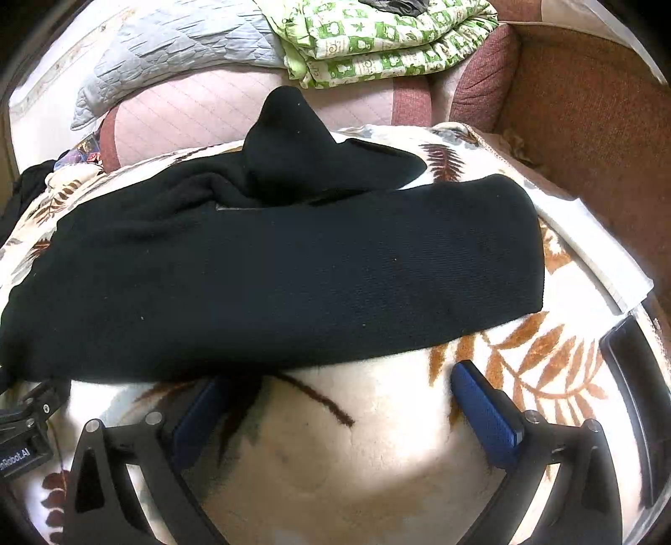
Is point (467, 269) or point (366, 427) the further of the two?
point (467, 269)

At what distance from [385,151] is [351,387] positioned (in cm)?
23.4

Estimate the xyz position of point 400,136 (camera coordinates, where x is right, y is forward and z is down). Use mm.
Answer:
(92, 350, -241)

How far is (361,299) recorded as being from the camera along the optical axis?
0.381 ft

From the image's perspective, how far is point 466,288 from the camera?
0.394 ft

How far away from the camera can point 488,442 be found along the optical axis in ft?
0.22

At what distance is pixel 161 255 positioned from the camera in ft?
0.42

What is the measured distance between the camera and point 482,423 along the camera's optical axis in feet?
0.24

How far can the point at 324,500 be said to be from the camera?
2.71 inches

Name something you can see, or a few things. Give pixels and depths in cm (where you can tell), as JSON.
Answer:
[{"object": "grey quilted pillow", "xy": [167, 55]}, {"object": "pants", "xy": [293, 273], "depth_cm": 12.3}, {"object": "brown upholstered wall", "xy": [587, 125]}]

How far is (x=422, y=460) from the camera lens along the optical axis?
79mm

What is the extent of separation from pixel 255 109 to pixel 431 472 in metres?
0.54

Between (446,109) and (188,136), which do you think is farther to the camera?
(446,109)

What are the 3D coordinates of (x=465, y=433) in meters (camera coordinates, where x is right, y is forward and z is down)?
(0.050, 0.085, 0.059)

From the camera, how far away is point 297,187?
165mm

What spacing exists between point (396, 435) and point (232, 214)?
157 mm

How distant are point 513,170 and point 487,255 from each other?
294 mm

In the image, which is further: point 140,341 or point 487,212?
point 487,212
